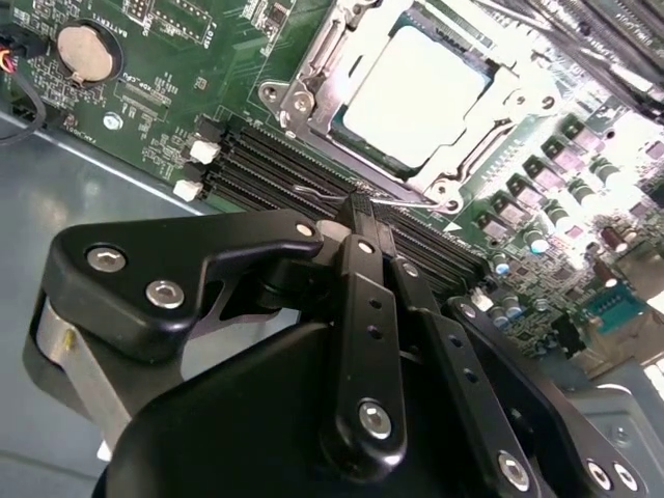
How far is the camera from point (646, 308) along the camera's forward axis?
0.20m

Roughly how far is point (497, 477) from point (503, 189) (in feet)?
0.48

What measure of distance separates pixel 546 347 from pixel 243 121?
0.21m

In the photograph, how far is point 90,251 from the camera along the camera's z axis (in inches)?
2.84

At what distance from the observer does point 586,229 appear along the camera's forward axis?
194 millimetres

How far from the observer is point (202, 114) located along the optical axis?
0.558 ft

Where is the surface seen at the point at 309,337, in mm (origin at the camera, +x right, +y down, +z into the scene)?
(-4, 18, 83)

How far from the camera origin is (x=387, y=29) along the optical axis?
0.14 meters

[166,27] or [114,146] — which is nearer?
[166,27]

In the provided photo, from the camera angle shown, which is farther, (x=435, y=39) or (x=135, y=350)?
(x=435, y=39)

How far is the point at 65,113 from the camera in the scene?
172 millimetres

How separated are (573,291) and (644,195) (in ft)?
0.19

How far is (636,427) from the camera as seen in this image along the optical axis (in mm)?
176

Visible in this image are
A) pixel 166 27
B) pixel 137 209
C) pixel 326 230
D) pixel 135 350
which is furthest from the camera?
pixel 137 209

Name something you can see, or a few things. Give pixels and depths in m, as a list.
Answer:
- cpu [415,93]: 0.153 m

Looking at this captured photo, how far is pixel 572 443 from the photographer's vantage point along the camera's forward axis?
0.08 meters

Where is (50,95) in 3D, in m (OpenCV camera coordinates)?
(-0.116, -0.063, 0.169)
